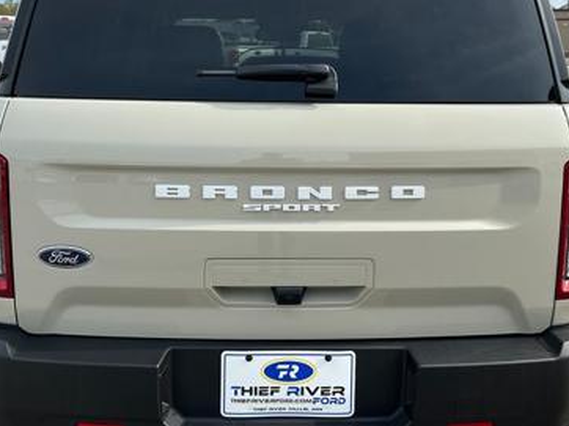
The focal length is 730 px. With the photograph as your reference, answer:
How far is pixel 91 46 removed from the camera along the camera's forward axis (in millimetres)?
2122

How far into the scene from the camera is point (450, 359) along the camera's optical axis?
2.07 meters

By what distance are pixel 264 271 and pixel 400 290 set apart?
15.2 inches

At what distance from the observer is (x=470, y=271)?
6.83 ft

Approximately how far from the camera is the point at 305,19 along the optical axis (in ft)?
7.25

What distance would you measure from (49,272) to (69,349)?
22cm

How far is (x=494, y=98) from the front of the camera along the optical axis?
2.11 m

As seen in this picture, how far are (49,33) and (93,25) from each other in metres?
0.13

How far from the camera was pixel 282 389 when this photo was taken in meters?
2.10

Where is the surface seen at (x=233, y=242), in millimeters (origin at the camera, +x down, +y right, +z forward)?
(80, -140, 2019)

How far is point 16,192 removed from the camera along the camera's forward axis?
2018mm

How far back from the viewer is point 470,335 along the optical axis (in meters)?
2.15

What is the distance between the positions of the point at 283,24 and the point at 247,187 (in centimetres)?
57

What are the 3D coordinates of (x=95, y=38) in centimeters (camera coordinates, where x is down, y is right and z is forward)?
(-52, -56, 213)

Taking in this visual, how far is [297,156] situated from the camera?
1.98 metres

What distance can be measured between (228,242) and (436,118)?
0.68m

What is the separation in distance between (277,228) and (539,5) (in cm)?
109

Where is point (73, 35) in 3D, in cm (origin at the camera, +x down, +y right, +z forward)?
(-53, -63, 213)
